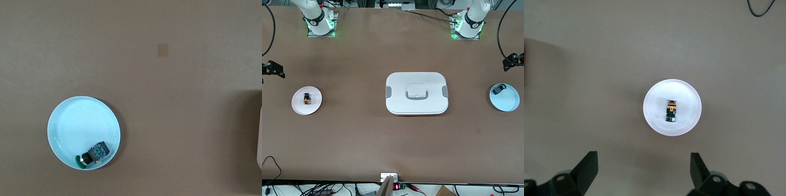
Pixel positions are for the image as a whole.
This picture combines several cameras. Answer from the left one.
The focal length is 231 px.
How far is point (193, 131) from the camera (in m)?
0.56
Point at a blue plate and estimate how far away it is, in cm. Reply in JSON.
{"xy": [73, 130], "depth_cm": 57.6}
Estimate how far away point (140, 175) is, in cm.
58.2
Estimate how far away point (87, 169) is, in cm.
56.6
